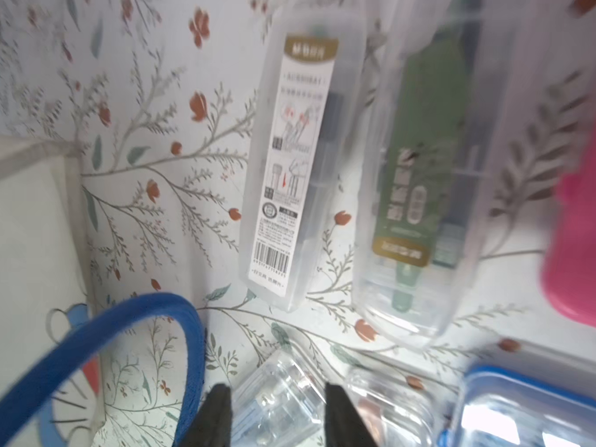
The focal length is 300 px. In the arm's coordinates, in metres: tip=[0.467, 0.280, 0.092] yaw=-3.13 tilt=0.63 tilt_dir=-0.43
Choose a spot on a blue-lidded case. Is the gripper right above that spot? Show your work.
Blue-lidded case: at (535, 445)
Going straight down, the gripper lands at: (356, 314)
Offset right in the picture: about 0.074 m
Offset up in the picture: about -0.024 m
Picture right, in the arm's axes = (cos(yaw), sin(yaw)) = (cos(-3.13), sin(-3.13)) = (-1.000, -0.012)
Picture up, in the arm's axes = (-sin(yaw), cos(yaw)) = (0.012, -1.000)
Move = offset right * picture right + offset up * picture up = 0.074 * (-1.000, -0.012) + (-0.024) * (0.012, -1.000) = (-0.074, 0.023) m
Target = tip + move = (0.467, 0.280) + (-0.074, 0.023) = (0.393, 0.303) m
Distance to move = sqrt((-0.074)^2 + 0.023^2) = 0.077 m
Lined up (within 0.02 m)? 0.077 >= 0.02, so no
